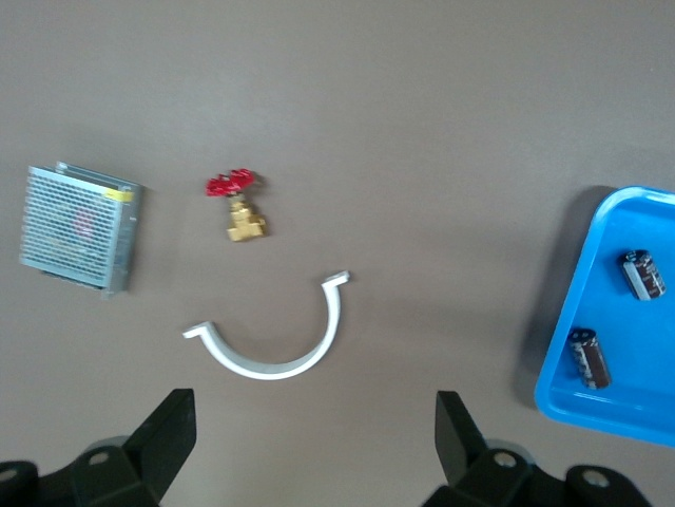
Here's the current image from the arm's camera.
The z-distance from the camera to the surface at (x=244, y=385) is 50.1 cm.
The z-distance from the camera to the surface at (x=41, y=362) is 51.3 cm.
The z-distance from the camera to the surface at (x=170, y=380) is 50.7 cm.
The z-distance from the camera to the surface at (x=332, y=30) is 41.6 cm.
